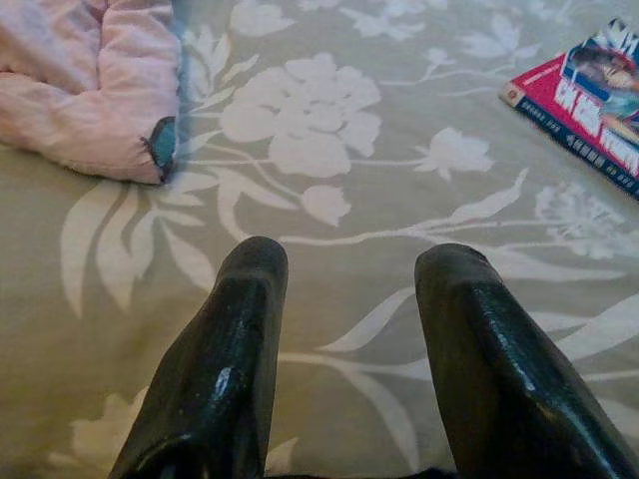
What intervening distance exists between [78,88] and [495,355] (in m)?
0.26

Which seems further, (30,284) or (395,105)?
(395,105)

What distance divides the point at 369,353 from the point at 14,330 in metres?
0.17

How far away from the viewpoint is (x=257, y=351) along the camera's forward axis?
0.207 feet

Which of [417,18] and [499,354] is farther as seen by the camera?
[417,18]

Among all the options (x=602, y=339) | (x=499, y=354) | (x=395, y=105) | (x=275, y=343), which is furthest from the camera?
(x=395, y=105)

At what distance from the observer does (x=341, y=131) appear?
270 millimetres

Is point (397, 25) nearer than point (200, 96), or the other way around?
point (200, 96)

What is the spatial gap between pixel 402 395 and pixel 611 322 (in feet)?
0.41

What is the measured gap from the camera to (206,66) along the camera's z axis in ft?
0.94

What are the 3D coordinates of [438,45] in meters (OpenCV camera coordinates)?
(0.094, -0.163, 0.330)

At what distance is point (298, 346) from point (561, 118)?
241 mm

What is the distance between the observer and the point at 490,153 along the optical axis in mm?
273

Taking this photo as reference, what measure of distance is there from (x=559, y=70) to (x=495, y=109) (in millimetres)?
71

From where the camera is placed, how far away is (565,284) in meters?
0.23

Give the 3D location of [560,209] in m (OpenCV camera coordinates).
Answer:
(0.149, -0.021, 0.254)

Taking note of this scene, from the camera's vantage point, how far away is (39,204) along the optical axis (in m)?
0.22

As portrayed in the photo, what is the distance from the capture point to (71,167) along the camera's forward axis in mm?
220

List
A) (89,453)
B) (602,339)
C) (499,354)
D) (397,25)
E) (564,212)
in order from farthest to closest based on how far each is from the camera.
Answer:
(397,25), (564,212), (602,339), (89,453), (499,354)

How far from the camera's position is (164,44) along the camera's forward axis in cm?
26.9

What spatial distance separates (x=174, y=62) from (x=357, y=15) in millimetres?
164

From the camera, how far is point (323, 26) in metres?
0.33

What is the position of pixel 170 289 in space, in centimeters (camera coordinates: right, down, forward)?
(-8.0, 2.5, 20.7)
